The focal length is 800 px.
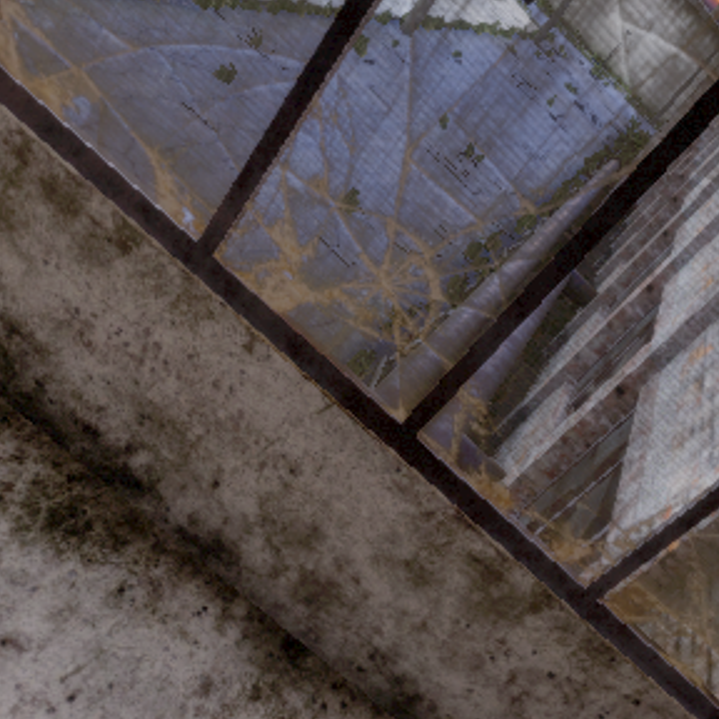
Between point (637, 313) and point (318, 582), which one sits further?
point (637, 313)

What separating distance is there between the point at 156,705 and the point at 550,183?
98.2 ft

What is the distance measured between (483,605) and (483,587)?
0.21 feet

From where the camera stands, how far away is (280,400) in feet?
7.66

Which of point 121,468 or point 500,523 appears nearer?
point 500,523

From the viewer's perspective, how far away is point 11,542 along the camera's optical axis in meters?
2.37

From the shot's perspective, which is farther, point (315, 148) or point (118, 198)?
point (315, 148)

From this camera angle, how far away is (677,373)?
7412mm

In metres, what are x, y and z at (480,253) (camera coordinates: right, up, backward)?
(3.13, 2.58, -20.39)

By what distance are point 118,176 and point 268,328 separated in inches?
20.8

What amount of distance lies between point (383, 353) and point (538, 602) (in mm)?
11933

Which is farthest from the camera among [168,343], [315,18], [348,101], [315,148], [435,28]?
[435,28]

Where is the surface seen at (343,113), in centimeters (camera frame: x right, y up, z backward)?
(-19, 591, -2127)

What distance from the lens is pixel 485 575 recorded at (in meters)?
2.27

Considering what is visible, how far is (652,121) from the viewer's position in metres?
64.7

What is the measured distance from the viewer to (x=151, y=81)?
16123 millimetres

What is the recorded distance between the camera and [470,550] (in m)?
2.26

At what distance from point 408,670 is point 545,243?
18.4 meters

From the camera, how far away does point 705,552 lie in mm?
3831

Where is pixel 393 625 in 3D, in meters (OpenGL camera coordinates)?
(0.11, -0.84, -2.46)

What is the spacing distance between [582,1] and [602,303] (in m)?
61.2

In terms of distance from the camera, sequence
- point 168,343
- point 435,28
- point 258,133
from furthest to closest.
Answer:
point 435,28 > point 258,133 > point 168,343

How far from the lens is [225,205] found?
87.5 inches
